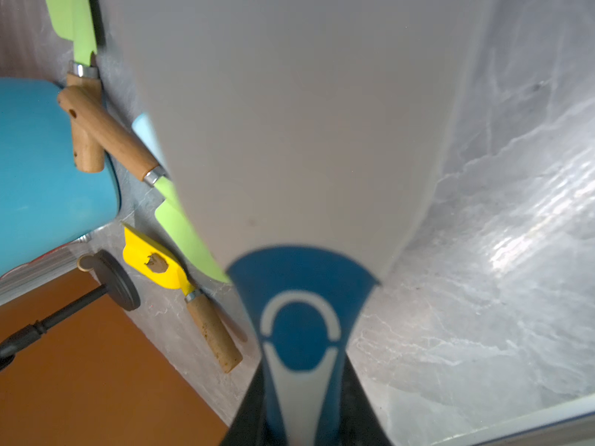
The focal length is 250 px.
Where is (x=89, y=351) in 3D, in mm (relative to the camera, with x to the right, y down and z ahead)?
(-440, 254, 548)

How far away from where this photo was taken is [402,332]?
153 mm

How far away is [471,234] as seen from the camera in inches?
4.26

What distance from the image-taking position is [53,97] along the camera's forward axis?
0.829ft

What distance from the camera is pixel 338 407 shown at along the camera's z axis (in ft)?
0.204

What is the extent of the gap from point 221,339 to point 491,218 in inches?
9.95

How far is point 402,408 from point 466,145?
0.179 metres

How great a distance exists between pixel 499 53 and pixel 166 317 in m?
0.469

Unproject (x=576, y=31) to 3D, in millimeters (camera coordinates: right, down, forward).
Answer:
(82, -53, 70)

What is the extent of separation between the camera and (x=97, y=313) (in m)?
0.599

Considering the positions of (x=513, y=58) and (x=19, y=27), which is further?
(x=19, y=27)

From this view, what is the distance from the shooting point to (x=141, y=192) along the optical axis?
0.273 meters

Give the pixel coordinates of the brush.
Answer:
(305, 135)

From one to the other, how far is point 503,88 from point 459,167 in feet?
0.093

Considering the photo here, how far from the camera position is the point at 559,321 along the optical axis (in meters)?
0.103

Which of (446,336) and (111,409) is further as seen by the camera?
(111,409)

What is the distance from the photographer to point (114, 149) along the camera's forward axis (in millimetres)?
206
